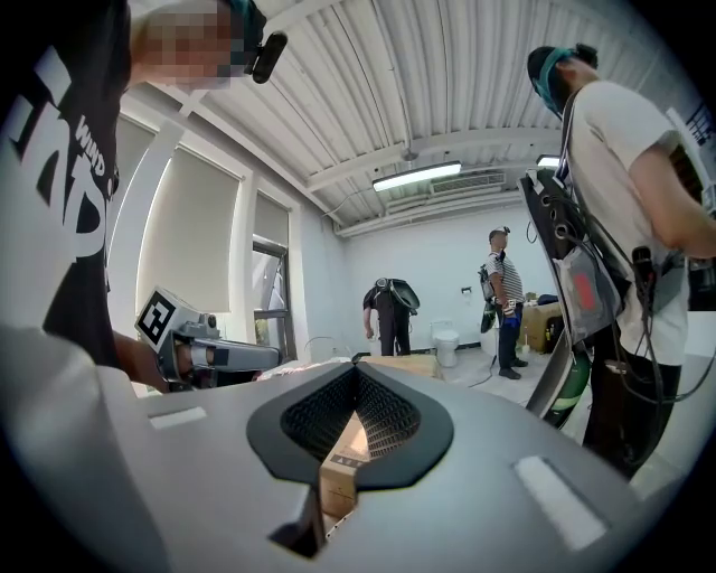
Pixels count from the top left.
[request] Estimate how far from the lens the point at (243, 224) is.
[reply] ~136.7 centimetres
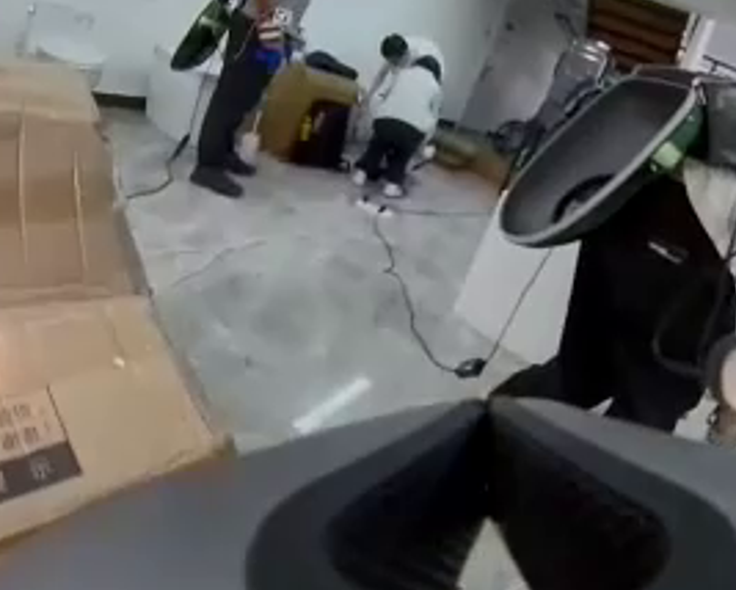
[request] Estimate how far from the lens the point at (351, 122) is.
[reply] ~285.4 centimetres
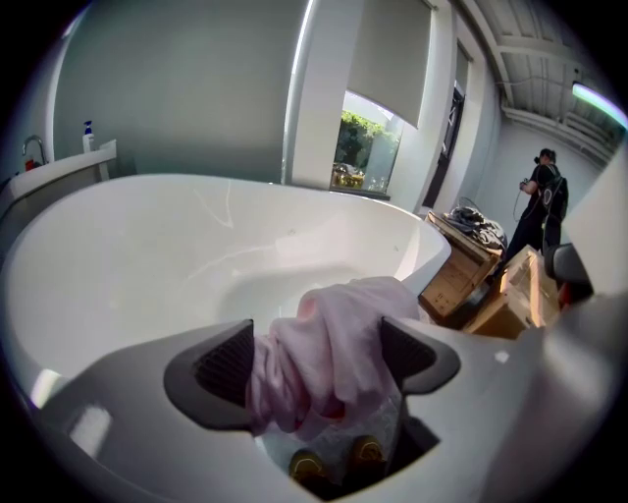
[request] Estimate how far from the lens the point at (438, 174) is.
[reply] ~140.0 centimetres
